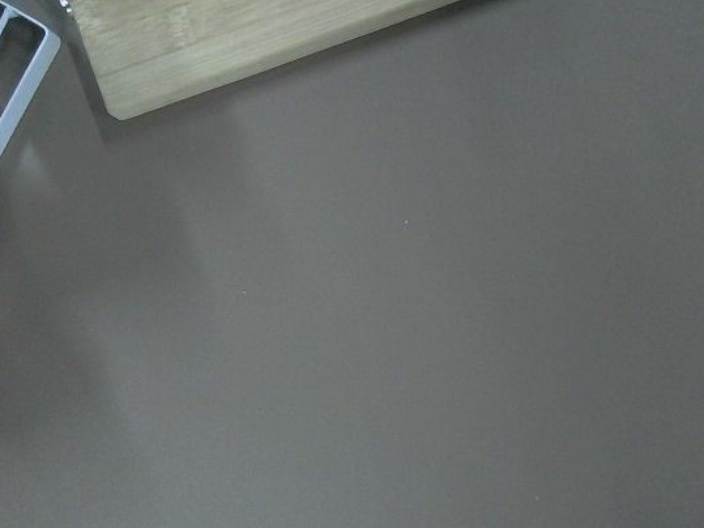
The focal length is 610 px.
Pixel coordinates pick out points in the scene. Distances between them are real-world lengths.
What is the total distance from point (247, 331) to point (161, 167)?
0.104m

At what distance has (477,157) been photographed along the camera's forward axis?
0.343 metres

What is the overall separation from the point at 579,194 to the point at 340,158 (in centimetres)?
13.6

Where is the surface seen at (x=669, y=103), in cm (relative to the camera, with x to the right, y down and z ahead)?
(17.9, -9.0, 34.0)

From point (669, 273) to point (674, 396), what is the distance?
0.070m

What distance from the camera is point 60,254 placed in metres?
0.351

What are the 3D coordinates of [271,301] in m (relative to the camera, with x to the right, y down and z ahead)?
(-0.046, 0.021, 0.346)

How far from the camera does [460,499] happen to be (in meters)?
0.341

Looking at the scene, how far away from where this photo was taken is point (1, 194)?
0.352 meters

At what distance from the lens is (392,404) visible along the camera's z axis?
0.343 m

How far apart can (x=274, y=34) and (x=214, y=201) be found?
3.79 inches

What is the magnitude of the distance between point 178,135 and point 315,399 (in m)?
0.168

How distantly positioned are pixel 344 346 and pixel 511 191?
129 mm

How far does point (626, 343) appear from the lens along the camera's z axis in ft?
1.112

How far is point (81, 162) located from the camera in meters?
0.351

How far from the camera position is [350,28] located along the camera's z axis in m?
0.332

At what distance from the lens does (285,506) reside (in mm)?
344

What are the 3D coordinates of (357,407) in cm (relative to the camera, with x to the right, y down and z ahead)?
(0.3, 8.2, 34.4)
